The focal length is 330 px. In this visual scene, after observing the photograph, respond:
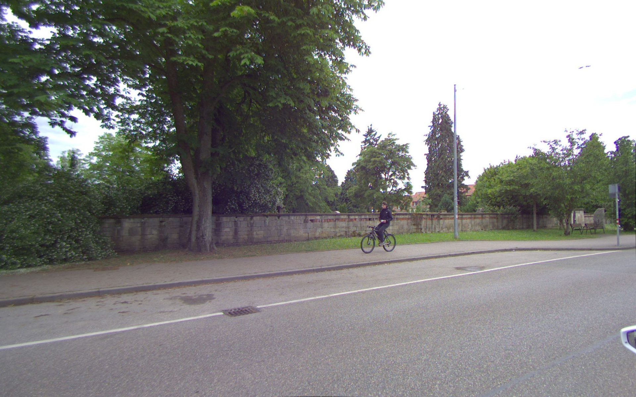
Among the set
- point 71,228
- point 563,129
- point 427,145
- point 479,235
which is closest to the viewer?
point 71,228

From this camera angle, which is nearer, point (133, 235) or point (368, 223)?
point (133, 235)

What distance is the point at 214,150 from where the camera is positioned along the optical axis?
1309 cm

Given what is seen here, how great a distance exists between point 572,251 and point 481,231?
25.9 feet

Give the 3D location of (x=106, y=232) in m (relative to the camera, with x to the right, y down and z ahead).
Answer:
(-7.79, 1.11, 11.86)

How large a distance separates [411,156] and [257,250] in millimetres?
50079

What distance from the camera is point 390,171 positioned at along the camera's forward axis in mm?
60533

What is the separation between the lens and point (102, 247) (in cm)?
1179

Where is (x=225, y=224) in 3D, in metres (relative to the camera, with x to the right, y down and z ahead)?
(-4.11, 0.96, 14.07)

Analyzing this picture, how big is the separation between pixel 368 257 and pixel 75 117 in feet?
32.2

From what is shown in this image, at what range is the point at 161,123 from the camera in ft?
51.4

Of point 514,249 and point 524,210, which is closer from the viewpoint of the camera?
point 514,249

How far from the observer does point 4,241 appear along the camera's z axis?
27.8 feet

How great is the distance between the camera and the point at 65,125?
9366 mm

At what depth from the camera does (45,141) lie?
45.5 feet

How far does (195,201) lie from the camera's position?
11.8 meters

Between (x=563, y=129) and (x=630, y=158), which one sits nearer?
(x=563, y=129)

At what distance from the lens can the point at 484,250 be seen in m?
13.2

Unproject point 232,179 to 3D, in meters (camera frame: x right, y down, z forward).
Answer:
(-3.93, -0.93, 14.58)

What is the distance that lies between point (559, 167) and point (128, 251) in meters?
25.3

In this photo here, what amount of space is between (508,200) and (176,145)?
28120 millimetres

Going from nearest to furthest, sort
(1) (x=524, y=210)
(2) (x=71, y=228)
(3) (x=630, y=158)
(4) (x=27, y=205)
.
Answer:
(4) (x=27, y=205)
(2) (x=71, y=228)
(3) (x=630, y=158)
(1) (x=524, y=210)

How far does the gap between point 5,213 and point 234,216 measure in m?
7.30
